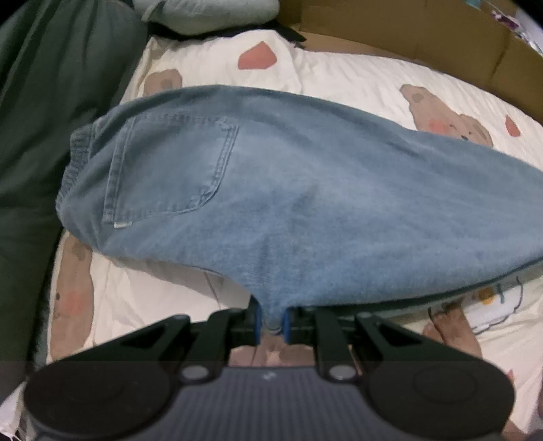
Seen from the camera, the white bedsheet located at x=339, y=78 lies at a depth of 33 cm.
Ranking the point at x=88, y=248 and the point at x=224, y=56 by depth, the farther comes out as the point at x=224, y=56.
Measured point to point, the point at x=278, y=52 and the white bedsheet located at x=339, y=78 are 11 cm apart.
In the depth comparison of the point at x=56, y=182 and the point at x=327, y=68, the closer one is the point at x=56, y=182.
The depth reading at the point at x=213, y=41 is 34 cm.
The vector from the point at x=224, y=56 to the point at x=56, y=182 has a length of 33 cm.
